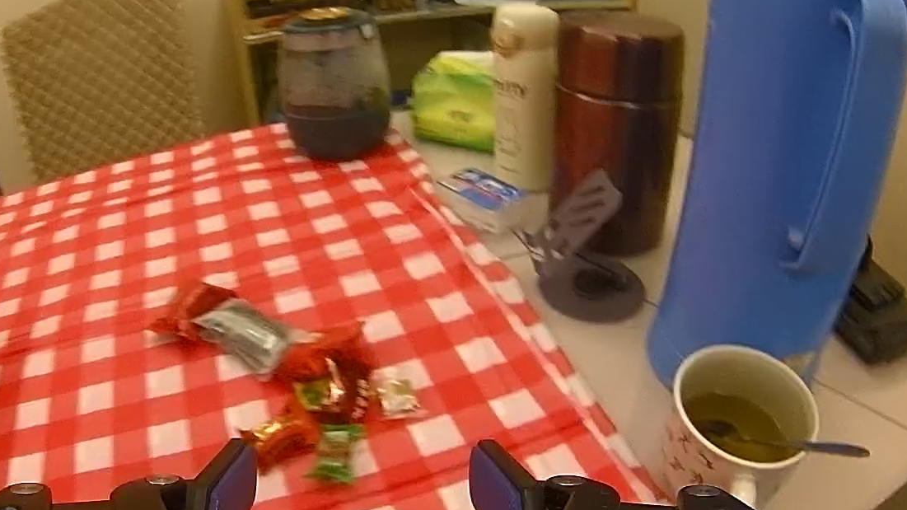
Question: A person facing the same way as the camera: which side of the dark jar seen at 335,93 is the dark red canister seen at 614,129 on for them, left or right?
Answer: right

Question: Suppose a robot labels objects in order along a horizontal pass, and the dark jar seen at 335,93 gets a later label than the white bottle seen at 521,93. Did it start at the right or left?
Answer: right

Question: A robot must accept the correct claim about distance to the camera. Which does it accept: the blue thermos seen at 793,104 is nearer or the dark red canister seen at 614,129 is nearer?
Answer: the blue thermos is nearer

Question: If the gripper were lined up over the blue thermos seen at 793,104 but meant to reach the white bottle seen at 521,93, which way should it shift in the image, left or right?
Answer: left

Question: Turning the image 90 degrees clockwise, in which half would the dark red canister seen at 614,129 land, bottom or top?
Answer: bottom

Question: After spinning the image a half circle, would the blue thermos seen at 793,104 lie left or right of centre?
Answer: left

